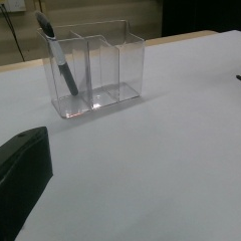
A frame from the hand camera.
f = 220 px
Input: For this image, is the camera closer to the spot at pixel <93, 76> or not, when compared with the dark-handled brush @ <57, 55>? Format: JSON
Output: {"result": false}
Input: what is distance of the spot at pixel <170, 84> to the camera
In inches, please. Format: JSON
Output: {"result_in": 14.7}
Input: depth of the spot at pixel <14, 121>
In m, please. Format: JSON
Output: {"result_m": 0.287}
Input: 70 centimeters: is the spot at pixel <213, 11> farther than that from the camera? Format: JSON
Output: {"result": true}
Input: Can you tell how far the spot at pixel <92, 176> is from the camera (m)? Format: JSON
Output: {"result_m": 0.214}
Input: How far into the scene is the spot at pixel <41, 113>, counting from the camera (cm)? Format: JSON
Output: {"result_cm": 30.0}
